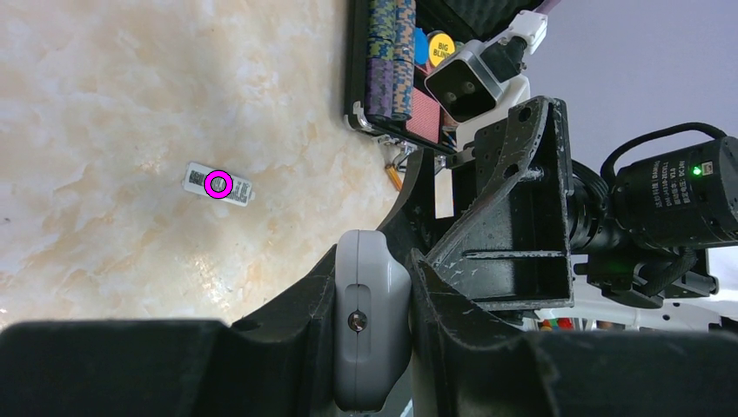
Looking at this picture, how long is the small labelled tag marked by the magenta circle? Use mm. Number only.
56
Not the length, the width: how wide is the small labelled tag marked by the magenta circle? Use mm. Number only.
24
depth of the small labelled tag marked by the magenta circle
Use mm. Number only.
320
